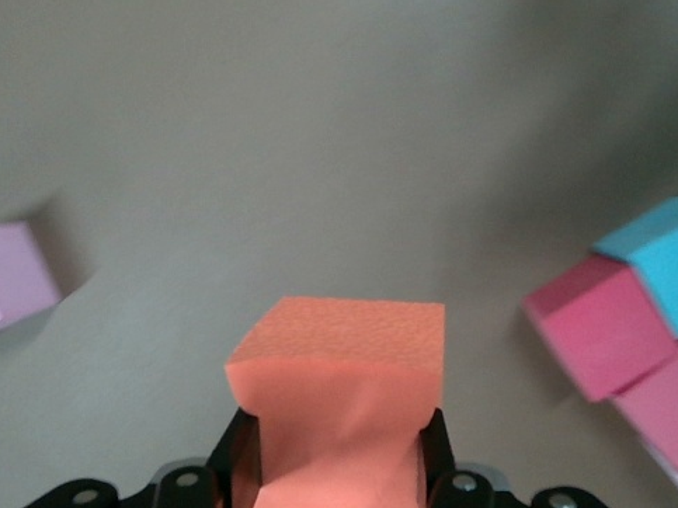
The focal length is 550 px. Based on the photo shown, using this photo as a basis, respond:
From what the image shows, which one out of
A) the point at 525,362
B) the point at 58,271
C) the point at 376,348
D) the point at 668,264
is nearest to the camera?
the point at 376,348

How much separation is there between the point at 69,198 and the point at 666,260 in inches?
15.28

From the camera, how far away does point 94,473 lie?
1.376 ft

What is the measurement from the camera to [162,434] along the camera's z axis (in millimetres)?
409

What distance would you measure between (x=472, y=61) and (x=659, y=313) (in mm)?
194

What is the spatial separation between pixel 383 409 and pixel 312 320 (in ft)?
0.141

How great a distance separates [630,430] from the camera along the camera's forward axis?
0.370m

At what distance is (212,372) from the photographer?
0.398 metres

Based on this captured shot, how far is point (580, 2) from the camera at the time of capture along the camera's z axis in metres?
0.337

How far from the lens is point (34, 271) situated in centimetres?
39.6

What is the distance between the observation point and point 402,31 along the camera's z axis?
35.2 centimetres

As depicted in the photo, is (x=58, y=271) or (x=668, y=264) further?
(x=58, y=271)

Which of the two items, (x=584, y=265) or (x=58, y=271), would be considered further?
(x=58, y=271)

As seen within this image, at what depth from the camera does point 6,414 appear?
0.421 m

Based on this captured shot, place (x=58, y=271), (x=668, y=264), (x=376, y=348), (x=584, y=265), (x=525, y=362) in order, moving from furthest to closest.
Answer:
(x=58, y=271)
(x=525, y=362)
(x=584, y=265)
(x=668, y=264)
(x=376, y=348)

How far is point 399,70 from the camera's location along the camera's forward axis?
0.356 m

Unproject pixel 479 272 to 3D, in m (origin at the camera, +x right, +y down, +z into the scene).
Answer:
(0.096, 0.013, 0.367)

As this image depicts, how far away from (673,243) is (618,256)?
0.030 metres

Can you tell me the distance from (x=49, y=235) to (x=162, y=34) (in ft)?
0.532

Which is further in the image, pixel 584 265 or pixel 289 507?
pixel 584 265

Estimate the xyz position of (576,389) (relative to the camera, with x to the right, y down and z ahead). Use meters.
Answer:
(0.166, 0.095, 0.370)

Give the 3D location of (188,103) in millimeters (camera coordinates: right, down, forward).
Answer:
(-101, -103, 374)

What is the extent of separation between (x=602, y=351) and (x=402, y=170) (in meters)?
0.168
